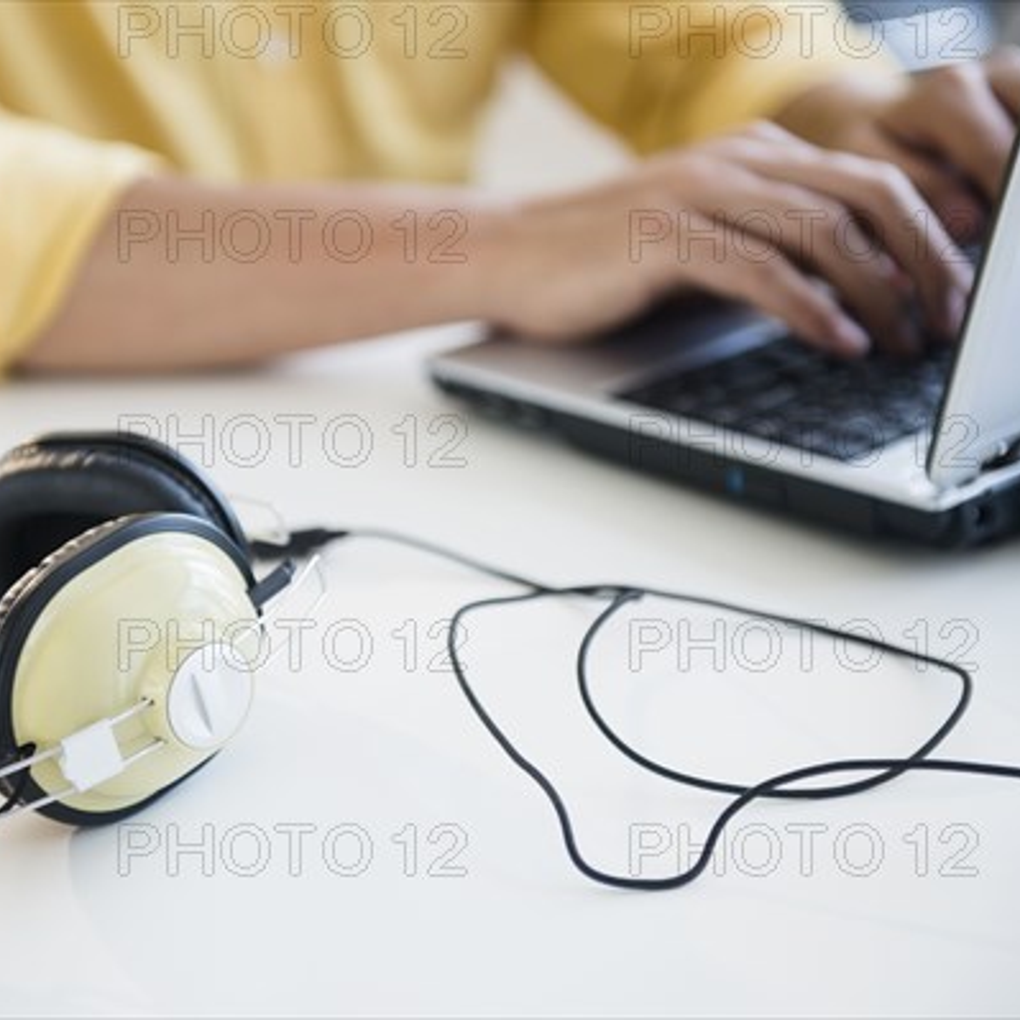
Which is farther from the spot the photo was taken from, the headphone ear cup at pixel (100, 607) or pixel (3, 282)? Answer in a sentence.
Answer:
Of the headphone ear cup at pixel (100, 607) and pixel (3, 282), the camera is farther from pixel (3, 282).
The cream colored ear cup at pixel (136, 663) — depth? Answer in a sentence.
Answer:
From the viewpoint of this photo, the cream colored ear cup at pixel (136, 663) is 68.9 centimeters away.
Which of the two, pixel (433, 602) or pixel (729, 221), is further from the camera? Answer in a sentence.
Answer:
Of pixel (433, 602) and pixel (729, 221), the more remote from the camera is pixel (729, 221).
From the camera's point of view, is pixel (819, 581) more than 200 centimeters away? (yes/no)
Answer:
No.
